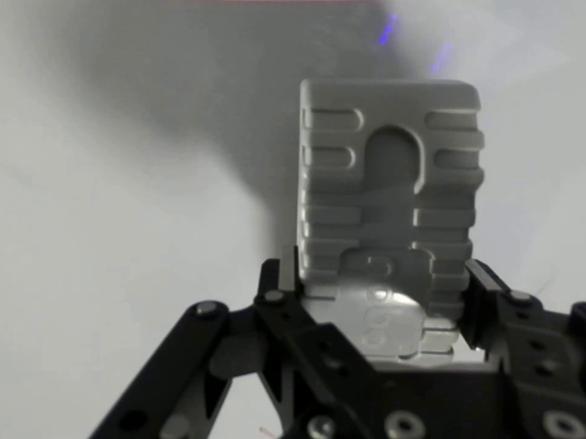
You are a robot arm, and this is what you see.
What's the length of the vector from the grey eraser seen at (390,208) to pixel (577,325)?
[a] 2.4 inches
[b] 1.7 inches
[a]
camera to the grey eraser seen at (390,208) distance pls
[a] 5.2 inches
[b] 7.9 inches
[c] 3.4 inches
[a]
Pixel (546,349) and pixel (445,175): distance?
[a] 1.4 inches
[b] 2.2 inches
[b]
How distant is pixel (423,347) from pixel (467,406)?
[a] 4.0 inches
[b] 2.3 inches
[b]
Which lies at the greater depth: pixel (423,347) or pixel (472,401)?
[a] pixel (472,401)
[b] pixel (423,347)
[b]
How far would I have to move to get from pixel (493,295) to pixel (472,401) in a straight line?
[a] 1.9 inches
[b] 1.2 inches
[a]
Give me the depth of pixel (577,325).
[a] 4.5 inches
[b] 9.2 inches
[a]
